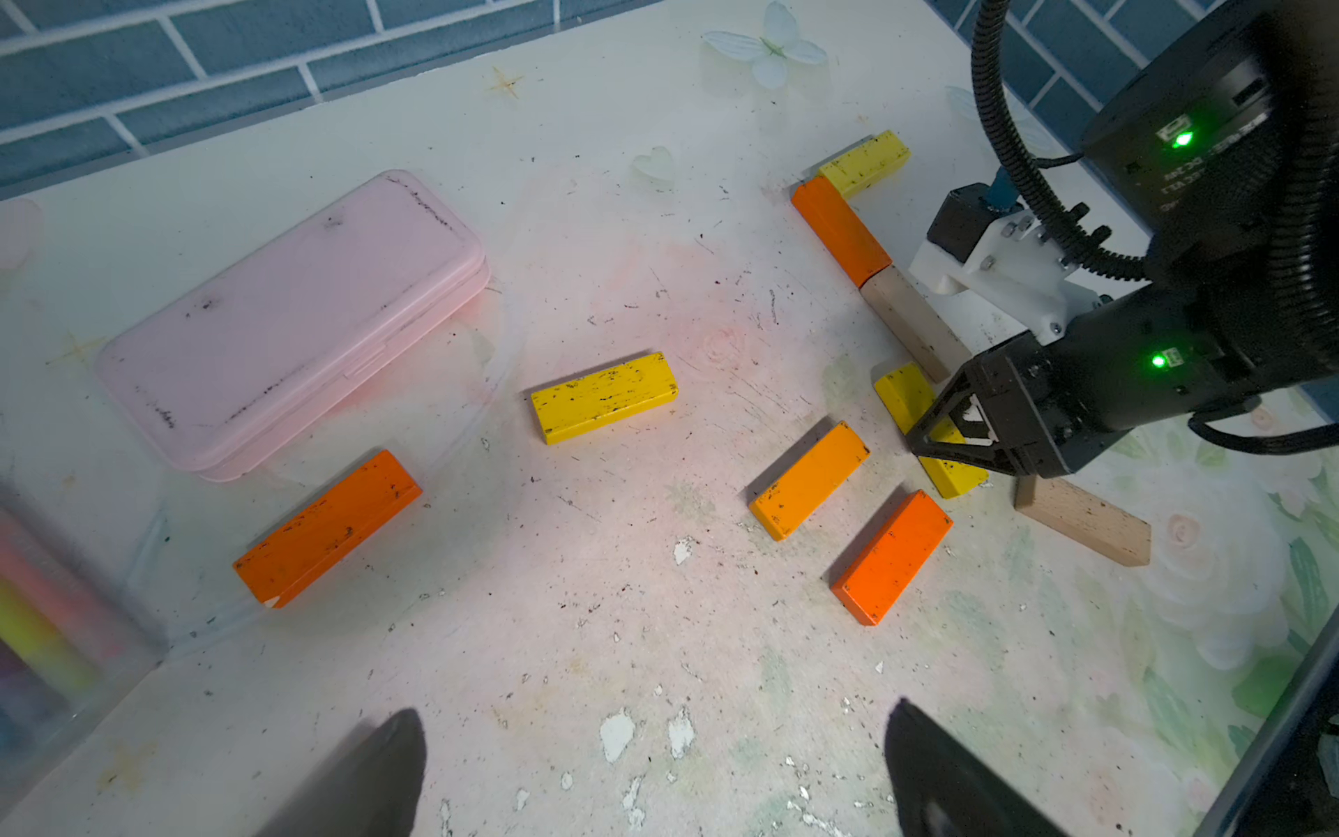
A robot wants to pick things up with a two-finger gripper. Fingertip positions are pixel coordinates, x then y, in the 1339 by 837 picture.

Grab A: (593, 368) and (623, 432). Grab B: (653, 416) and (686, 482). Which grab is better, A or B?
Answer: A

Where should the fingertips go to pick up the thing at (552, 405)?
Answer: [[592, 363], [621, 439]]

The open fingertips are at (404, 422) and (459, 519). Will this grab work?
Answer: No

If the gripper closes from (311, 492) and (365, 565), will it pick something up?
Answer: Yes

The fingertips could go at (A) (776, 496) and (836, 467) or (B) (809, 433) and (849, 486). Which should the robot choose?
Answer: B

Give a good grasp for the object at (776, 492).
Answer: [[782, 451], [832, 512]]

